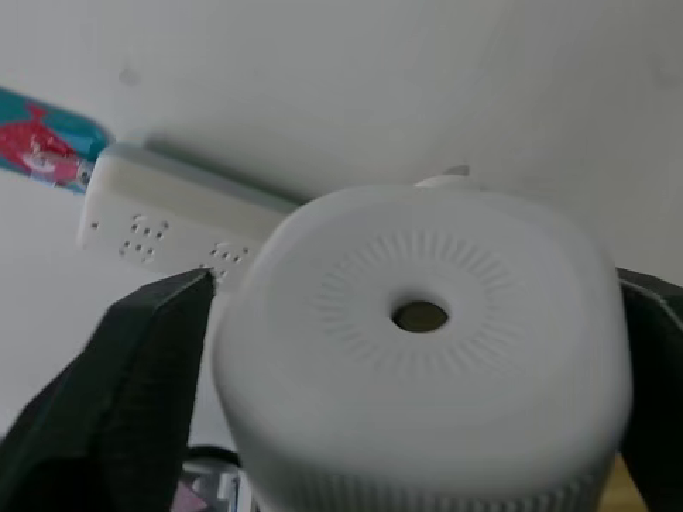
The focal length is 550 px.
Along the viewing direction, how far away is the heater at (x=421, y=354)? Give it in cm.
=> Around 7.4 centimeters
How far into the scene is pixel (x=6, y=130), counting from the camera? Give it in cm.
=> Around 26.8 centimeters
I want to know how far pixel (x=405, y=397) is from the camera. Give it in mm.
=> Around 70 millimeters
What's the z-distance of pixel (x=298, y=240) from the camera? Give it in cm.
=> Around 8.8 centimeters
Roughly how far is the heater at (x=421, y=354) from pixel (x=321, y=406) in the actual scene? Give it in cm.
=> Around 1.5 centimeters
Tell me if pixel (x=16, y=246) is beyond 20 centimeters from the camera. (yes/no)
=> Yes
